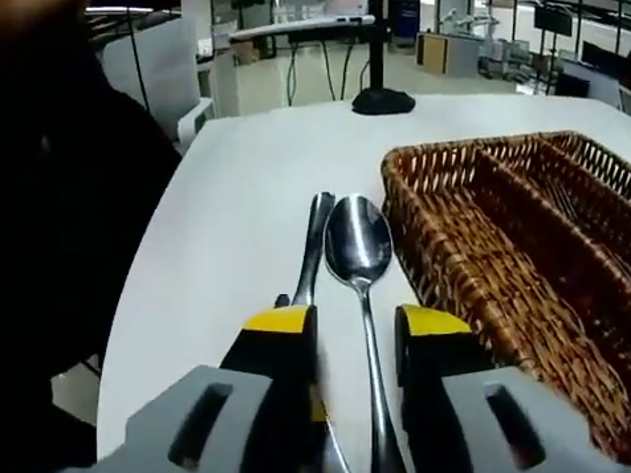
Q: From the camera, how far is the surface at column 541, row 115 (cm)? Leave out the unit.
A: 35.8
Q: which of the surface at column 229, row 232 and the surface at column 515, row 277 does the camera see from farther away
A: surface at column 229, row 232
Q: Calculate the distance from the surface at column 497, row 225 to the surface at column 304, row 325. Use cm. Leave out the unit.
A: 15.9
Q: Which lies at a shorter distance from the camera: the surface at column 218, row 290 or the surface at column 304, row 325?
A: surface at column 304, row 325
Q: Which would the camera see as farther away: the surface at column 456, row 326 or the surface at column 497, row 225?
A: surface at column 497, row 225
